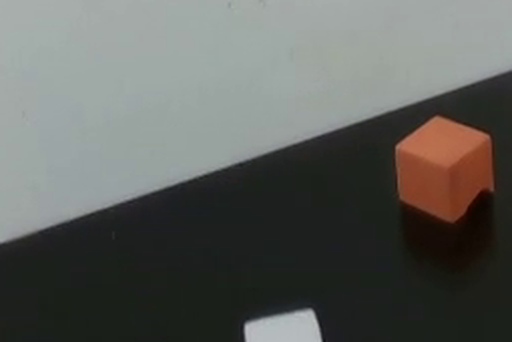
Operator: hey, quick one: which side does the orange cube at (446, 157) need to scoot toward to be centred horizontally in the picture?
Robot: Left
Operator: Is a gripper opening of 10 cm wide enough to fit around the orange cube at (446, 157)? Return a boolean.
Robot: True
